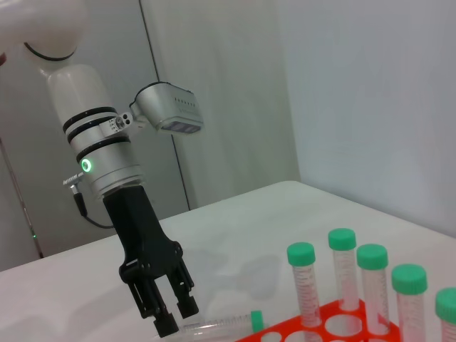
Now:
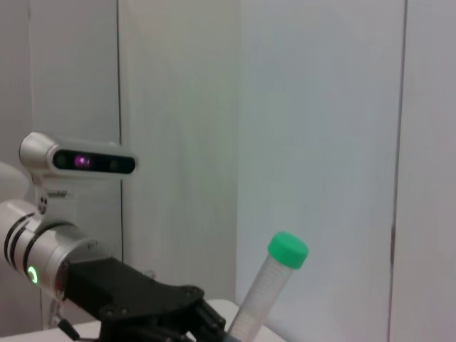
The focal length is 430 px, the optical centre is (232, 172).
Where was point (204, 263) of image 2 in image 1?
[259, 156]
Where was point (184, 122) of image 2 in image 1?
[213, 13]
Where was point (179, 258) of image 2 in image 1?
[234, 156]
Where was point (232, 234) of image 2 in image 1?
[283, 120]
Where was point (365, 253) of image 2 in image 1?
[433, 94]
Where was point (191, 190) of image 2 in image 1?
[233, 85]
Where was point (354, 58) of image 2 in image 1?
out of view
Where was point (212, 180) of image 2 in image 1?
[253, 69]
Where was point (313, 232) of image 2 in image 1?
[372, 88]
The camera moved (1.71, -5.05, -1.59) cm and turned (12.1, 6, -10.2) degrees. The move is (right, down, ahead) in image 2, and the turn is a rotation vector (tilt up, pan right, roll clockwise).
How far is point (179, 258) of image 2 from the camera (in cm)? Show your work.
In image 1: (234, 156)
Lens distortion: small
Corrected for the turn = (234, 156) rotated by (-12.1, -6, 10.2) degrees = (183, 244)
Disparity in y = 244 − 258 = -14 px
Pixels from centre = 244 − 172 = 72 px
Depth = (focal length × move down − pixels from centre × move ahead) / disparity = (430 × (-5.05) − 72 × (-1.59)) / (-14) = (-2171.5 − (-114.48)) / (-14) = -2057.02 / (-14) = 146.9 cm
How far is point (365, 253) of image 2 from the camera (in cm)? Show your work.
In image 1: (433, 94)
Lens distortion: small
Corrected for the turn = (433, 94) rotated by (-12.1, -6, 10.2) degrees = (381, 218)
Disparity in y = 218 − 253 = -35 px
Pixels from centre = 218 − 172 = 46 px
Depth = (focal length × move down − pixels from centre × move ahead) / disparity = (430 × (-5.05) − 46 × (-1.59)) / (-35) = (-2171.5 − (-73.14)) / (-35) = -2098.36 / (-35) = 60.0 cm
